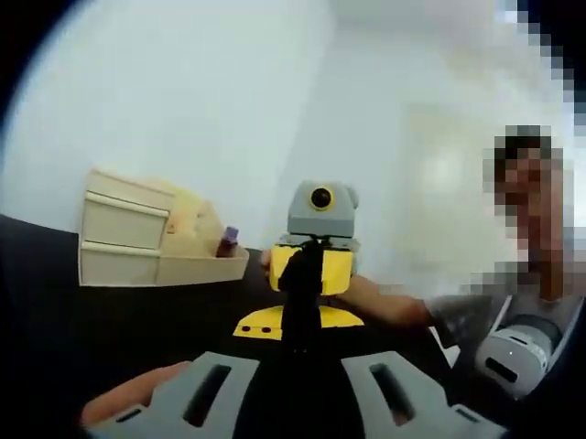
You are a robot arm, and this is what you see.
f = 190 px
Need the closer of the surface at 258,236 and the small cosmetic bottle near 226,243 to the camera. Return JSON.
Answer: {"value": "small cosmetic bottle near 226,243"}
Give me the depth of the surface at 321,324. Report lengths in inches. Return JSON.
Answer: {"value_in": 3.2}
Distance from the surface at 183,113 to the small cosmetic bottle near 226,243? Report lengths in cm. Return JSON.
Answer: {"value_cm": 33.8}
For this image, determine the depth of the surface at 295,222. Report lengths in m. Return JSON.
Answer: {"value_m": 0.213}
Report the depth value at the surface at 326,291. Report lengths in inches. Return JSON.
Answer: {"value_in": 4.0}
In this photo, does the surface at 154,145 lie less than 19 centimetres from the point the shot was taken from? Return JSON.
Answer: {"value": false}
